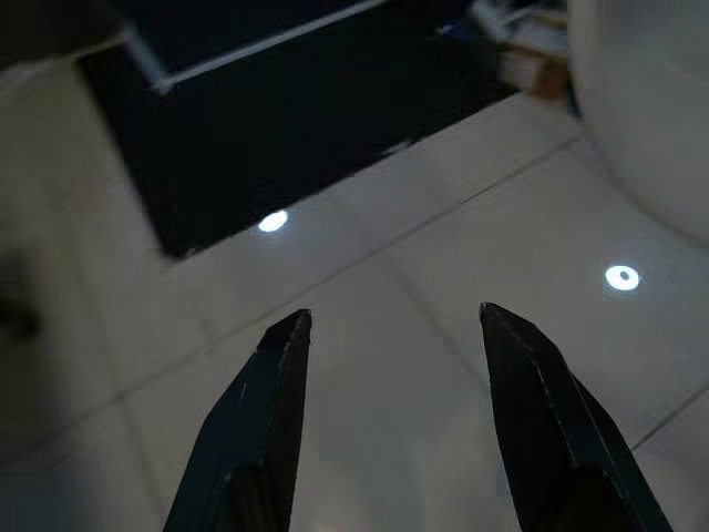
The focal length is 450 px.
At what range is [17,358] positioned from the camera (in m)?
0.82

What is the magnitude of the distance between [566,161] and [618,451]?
1042 mm

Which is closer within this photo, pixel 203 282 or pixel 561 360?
pixel 561 360

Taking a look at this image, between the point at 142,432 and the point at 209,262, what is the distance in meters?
0.33

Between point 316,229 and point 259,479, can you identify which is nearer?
point 259,479

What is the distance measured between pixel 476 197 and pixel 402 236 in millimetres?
185

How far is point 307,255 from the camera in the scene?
0.89m

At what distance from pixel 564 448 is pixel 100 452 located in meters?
0.89

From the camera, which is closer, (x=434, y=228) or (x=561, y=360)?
(x=561, y=360)

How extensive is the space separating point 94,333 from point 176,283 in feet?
0.55

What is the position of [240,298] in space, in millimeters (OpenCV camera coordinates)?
(-222, 65, 844)

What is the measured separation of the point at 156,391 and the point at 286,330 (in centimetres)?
79.0

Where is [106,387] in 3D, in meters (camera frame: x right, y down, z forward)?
(-0.445, 0.218, 0.791)

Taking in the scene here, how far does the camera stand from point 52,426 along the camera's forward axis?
78.0cm

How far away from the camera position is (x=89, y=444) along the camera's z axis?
76.8cm

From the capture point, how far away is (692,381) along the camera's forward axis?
0.76 m

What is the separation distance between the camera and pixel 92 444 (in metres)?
0.77

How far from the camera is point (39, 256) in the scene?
2.983ft

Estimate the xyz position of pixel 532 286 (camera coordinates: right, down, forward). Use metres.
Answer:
(0.321, 0.042, 0.838)

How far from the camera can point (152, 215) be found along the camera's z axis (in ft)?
3.11

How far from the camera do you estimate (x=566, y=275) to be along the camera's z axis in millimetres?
847
